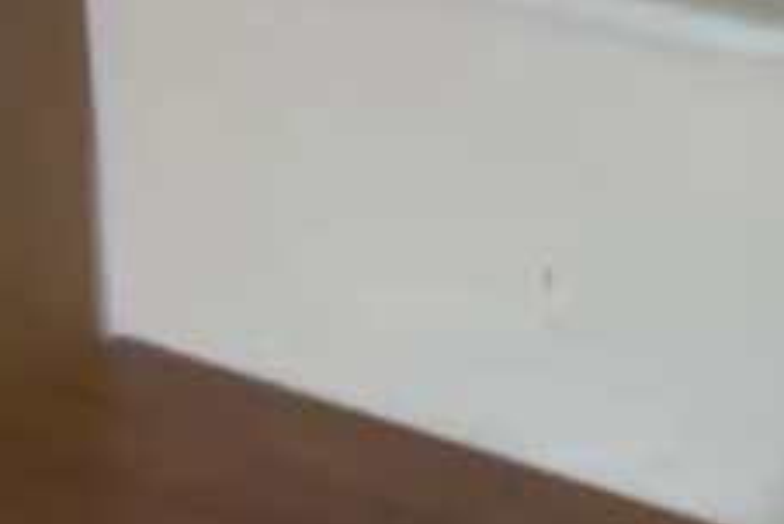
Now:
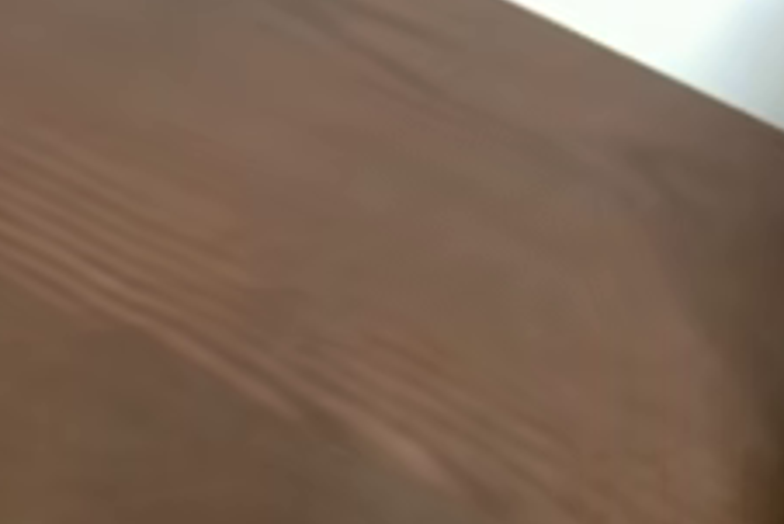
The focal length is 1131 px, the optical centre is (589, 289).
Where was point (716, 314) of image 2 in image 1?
out of view
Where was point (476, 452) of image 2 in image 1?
out of view
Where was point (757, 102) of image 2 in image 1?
out of view
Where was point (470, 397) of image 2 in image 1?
out of view
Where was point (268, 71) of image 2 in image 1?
out of view
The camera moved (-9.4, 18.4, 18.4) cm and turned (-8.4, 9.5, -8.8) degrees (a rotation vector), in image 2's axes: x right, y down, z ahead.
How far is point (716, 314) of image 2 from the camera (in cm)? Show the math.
Same point in image 1: out of view, so can't triangulate
Depth by eye ≈ 50.5 cm
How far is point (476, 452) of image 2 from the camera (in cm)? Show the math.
Same point in image 1: out of view, so can't triangulate
Depth by eye ≈ 39.7 cm
